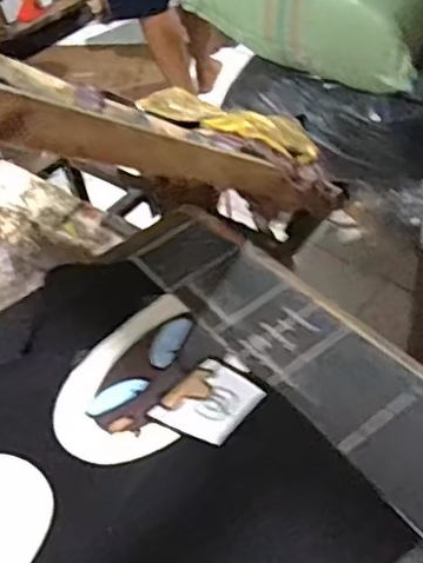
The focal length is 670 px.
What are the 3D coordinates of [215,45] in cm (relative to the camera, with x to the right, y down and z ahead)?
(1.8, -100.5, 280.8)

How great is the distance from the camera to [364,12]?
54.37 inches

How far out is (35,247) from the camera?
41.86 inches

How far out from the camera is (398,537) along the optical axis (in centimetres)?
46.2

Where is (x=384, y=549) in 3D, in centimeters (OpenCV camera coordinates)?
(12.1, 18.6, 46.3)

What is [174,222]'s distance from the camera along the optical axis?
0.872 metres

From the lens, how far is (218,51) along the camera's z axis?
2.808 meters

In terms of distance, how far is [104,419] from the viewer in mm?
635

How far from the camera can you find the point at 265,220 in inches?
42.78

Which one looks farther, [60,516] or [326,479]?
[60,516]

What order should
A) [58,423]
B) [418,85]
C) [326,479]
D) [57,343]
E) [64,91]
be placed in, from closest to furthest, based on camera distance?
[326,479], [58,423], [57,343], [64,91], [418,85]

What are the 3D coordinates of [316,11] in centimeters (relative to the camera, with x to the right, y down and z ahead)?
(24.0, -61.7, 148.2)

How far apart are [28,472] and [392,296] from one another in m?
1.370

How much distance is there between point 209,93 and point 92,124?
243.6 centimetres

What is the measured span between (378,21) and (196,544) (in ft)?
3.899

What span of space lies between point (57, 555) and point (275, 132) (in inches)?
26.47

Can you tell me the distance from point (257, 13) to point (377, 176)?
51.0 cm

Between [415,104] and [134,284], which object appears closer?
[134,284]

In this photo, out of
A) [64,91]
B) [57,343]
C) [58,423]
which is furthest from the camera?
[64,91]

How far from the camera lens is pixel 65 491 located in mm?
583

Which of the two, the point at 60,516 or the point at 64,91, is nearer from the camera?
the point at 60,516

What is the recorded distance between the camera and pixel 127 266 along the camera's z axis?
0.816m

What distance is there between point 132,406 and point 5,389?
15.5 cm
